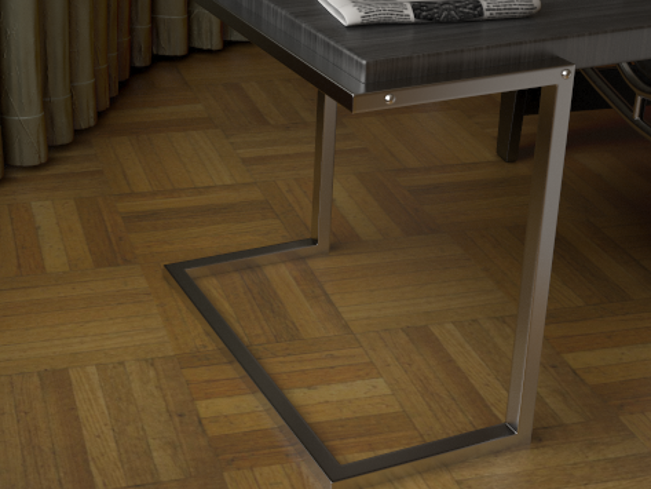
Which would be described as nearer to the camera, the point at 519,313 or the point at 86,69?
the point at 519,313

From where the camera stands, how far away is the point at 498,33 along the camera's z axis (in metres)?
1.36

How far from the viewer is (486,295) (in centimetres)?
190

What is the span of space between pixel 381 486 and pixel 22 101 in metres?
1.02

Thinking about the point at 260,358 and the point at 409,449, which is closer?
the point at 409,449

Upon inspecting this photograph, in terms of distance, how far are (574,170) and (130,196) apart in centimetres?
84

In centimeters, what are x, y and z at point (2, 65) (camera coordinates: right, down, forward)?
(-57, -31, 209)

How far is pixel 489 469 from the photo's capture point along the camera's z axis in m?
1.53

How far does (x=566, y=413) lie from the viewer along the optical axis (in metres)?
1.65

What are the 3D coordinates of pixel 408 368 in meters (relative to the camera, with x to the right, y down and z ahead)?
(0.11, 0.16, 1.71)

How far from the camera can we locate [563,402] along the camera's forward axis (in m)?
1.67

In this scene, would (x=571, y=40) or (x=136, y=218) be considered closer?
(x=571, y=40)

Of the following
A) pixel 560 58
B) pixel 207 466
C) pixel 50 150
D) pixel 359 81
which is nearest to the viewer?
pixel 359 81

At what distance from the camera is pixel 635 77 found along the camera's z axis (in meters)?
1.96

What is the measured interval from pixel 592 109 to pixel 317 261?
0.73 metres

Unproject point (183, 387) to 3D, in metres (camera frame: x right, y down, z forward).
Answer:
(-0.19, 0.19, 1.63)

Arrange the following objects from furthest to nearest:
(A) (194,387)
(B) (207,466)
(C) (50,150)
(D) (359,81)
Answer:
(C) (50,150), (A) (194,387), (B) (207,466), (D) (359,81)

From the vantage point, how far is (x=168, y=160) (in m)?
2.28

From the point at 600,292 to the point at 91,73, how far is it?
1023mm

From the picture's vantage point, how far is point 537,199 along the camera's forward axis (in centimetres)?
143

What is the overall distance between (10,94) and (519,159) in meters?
0.97

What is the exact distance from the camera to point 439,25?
4.53 feet

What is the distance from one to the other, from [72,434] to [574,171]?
3.88 feet
